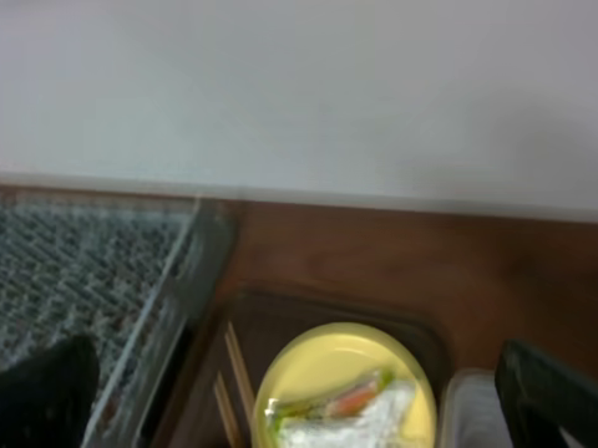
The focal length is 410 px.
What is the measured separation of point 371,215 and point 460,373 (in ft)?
0.782

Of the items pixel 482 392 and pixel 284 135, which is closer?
pixel 482 392

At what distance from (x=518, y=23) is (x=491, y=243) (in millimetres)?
265

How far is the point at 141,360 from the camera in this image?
46.1cm

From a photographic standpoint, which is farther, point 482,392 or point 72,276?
point 72,276

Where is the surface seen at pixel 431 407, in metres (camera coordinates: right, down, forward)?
(0.133, 0.184, 0.406)

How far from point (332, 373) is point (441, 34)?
0.368 m

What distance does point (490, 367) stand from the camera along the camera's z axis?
1.405 feet

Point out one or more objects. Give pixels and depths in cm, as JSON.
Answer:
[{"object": "white wall", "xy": [295, 101], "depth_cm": 47.3}, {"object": "plate", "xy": [346, 381], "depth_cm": 45.4}]

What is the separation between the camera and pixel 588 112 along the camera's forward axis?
386mm

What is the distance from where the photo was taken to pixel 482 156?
0.463 m

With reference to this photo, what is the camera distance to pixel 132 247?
0.643 m

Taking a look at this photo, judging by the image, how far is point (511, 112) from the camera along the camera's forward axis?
1.338 ft

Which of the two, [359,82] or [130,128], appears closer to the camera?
[359,82]

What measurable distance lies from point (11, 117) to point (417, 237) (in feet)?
2.233

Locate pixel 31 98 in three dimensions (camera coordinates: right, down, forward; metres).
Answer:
(-0.411, -0.192, 0.607)

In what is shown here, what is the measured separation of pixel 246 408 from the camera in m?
0.466

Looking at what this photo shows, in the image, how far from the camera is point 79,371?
8.8 centimetres
